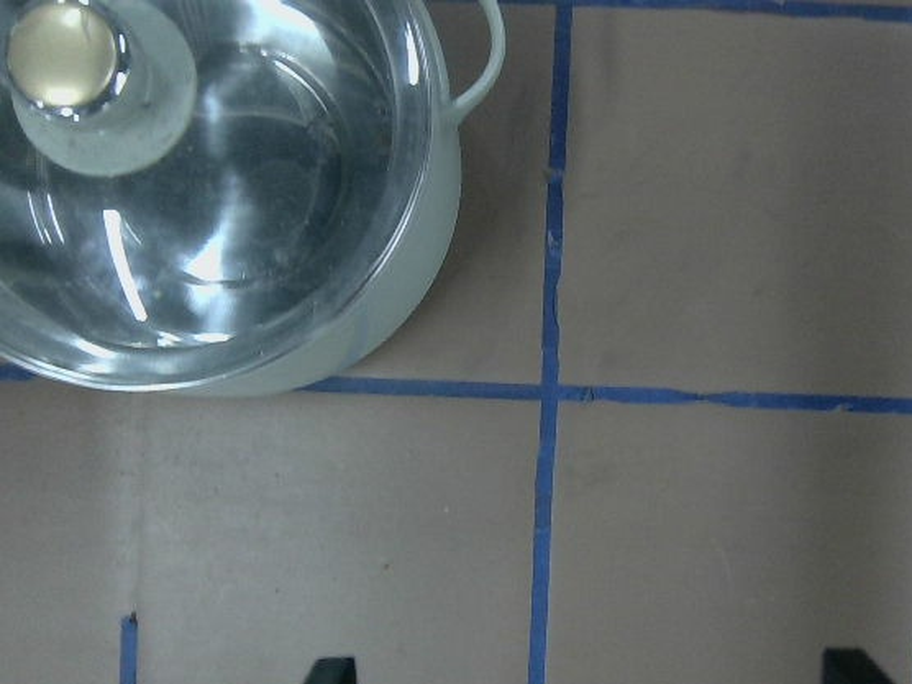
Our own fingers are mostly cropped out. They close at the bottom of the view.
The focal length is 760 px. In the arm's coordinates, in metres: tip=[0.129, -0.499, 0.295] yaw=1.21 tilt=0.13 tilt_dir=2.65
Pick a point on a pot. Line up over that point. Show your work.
Pot: pixel (274, 189)
Where the gripper would land: (543, 498)
Error right in the image ≈ -0.137 m
Error up in the image ≈ 0.171 m
Image right, in the arm's axes = (cos(yaw), sin(yaw)) = (cos(1.21), sin(1.21)) = (0.353, 0.936)
Image up, in the arm's axes = (-sin(yaw), cos(yaw)) = (-0.936, 0.353)
Move = error right · image right + error up · image up = -0.137 · (0.353, 0.936) + 0.171 · (-0.936, 0.353) = (-0.208, -0.068) m
Target = tip + move = (0.129, -0.499) + (-0.208, -0.068) = (-0.079, -0.567) m
Distance to move = √((-0.208)² + (-0.068)²) = 0.219 m
Lined up already (within 0.02 m)? 0.219 ≥ 0.02, so no
